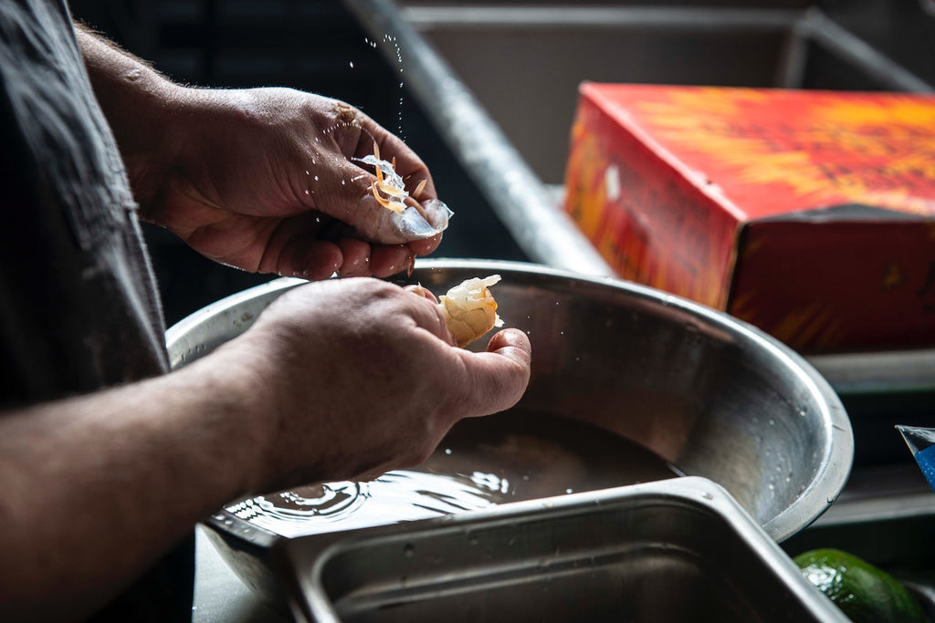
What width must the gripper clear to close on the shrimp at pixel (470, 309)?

3.3 cm

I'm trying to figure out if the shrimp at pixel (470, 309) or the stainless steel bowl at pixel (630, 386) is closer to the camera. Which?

the shrimp

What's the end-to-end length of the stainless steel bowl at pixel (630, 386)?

38.2 cm

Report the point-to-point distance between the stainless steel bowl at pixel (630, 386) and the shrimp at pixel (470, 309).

16.2 cm

